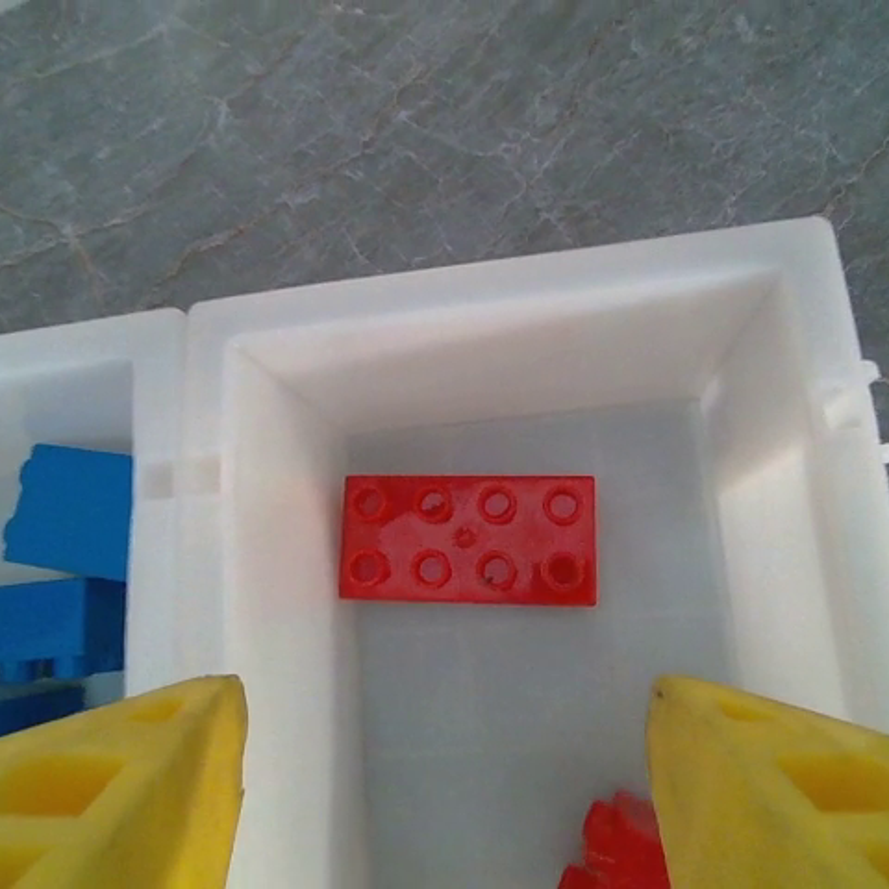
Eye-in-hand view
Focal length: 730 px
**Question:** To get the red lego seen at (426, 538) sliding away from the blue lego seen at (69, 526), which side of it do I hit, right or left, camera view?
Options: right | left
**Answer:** left

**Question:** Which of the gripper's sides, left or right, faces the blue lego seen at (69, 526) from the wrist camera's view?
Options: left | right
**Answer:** left

